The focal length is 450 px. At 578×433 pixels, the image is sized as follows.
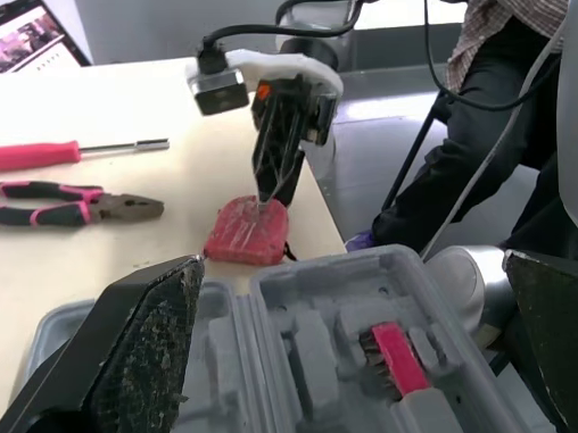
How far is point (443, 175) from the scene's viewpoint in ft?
3.246

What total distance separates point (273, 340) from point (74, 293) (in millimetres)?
158

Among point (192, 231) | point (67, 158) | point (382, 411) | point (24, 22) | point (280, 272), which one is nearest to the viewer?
point (382, 411)

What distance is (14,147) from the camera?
462 millimetres

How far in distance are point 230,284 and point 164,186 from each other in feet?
0.537

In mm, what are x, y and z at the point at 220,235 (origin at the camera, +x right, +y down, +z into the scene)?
(-52, 14, 345)

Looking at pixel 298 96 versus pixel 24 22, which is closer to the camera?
pixel 298 96

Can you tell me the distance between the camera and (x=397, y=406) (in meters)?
0.226

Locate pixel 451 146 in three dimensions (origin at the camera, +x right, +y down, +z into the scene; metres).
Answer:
(0.359, -0.157, 0.974)

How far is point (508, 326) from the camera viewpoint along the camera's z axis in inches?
13.76

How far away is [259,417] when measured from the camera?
0.725 ft

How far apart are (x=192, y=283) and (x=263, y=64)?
25.3cm

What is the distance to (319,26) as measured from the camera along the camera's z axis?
0.337 meters

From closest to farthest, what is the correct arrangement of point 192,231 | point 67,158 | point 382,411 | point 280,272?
point 382,411
point 280,272
point 192,231
point 67,158

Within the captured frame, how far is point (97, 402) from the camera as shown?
0.058m

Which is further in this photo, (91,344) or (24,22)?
(24,22)

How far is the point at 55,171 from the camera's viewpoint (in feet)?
1.498

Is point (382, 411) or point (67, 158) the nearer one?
point (382, 411)

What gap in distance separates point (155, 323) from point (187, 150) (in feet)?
1.342

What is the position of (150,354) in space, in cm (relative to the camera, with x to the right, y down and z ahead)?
(-2.2, 2.2, 7.3)

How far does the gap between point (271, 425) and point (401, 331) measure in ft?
0.301

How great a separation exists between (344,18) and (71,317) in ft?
0.931

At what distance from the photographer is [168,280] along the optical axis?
83 mm
